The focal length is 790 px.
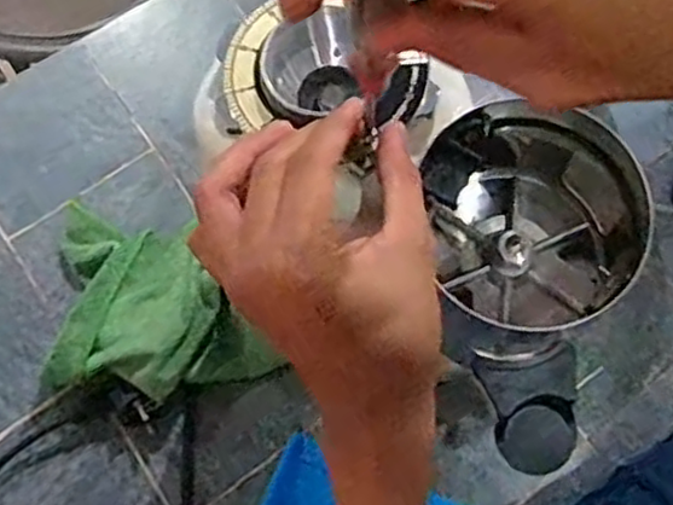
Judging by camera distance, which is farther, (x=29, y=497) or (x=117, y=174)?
(x=117, y=174)

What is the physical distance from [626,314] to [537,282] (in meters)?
0.266

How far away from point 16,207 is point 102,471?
25.6 centimetres

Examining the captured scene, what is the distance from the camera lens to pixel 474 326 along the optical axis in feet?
1.560

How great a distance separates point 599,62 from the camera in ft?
0.619

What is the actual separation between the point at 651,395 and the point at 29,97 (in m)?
0.652

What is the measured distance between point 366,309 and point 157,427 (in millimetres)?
409

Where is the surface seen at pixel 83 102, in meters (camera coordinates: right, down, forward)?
(-0.245, -0.151, 0.805)

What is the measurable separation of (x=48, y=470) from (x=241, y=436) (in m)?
0.156

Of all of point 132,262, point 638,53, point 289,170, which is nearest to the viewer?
point 638,53

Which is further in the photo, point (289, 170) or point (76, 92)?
point (76, 92)

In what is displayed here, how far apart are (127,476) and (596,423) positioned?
0.388 meters

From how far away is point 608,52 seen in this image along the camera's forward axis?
18.6 centimetres

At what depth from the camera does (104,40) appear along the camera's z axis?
820 mm

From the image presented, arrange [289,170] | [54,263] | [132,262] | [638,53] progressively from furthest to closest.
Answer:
[54,263], [132,262], [289,170], [638,53]

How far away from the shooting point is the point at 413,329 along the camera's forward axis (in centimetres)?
34.5

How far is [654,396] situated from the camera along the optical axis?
672 mm

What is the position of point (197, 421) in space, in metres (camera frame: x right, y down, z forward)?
(-0.110, 0.136, 0.695)

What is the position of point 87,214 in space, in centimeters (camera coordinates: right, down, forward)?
(-22.3, -3.8, 75.8)

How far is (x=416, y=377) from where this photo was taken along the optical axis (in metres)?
0.343

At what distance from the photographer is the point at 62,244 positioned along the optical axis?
29.47 inches

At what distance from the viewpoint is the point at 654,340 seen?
2.248 ft

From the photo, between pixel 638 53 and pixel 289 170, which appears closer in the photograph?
pixel 638 53
